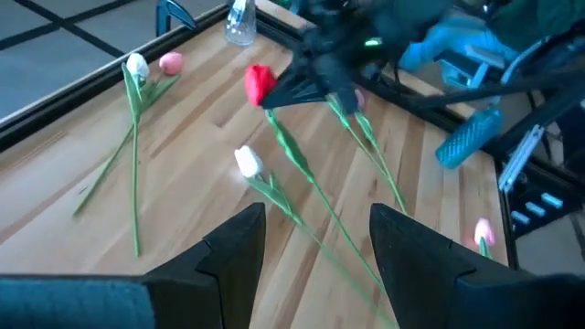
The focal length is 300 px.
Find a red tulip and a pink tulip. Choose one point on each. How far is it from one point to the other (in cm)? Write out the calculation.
Red tulip: at (259, 77), depth ≈ 33.7 cm
Pink tulip: at (171, 59), depth ≈ 51.6 cm
Gap in the image plane ≈ 19.5 cm
Depth gap = 51.6 - 33.7 = 17.9 cm
Total distance = sqrt(gap in the image plane^2 + depth gap^2) = sqrt(19.5^2 + 17.9^2) = 26.5 cm
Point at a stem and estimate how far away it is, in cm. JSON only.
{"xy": [104, 173], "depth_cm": 38.3}
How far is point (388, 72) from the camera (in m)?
0.699
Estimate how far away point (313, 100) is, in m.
0.348
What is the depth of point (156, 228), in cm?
36.1
